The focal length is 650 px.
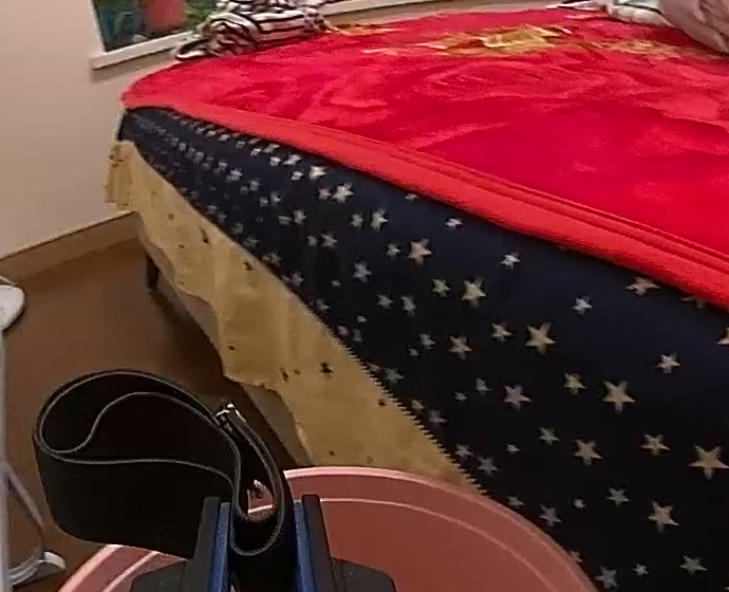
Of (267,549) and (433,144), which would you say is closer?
(267,549)

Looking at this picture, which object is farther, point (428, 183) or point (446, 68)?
point (446, 68)

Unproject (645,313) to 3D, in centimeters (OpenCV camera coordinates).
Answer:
(9.2, 0.4, 19.8)

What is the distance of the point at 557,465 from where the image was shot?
0.25m

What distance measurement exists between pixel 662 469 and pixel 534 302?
0.08 m

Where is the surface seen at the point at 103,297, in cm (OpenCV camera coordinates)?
(-57.9, -0.3, 136.6)

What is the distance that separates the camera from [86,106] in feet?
4.87

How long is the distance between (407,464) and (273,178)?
210 millimetres

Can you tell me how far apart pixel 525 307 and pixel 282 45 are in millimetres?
879

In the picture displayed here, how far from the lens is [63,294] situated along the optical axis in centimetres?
140.5

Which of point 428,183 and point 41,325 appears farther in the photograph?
point 41,325

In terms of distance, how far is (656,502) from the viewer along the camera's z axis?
0.20m

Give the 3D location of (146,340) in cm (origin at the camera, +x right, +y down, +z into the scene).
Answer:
(-41.4, 8.3, 118.8)

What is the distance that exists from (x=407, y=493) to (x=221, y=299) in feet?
1.05

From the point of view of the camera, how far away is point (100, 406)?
12.4 centimetres

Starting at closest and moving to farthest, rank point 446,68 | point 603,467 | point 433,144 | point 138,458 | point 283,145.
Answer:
point 138,458, point 603,467, point 433,144, point 283,145, point 446,68

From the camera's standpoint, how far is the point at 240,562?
0.11 m

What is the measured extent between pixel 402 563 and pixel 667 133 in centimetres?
25.2

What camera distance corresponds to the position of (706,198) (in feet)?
0.73

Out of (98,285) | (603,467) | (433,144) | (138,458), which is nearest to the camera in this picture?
(138,458)

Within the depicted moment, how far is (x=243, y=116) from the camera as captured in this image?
52.7 centimetres

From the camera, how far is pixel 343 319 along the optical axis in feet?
1.28

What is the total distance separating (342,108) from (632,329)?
1.001ft
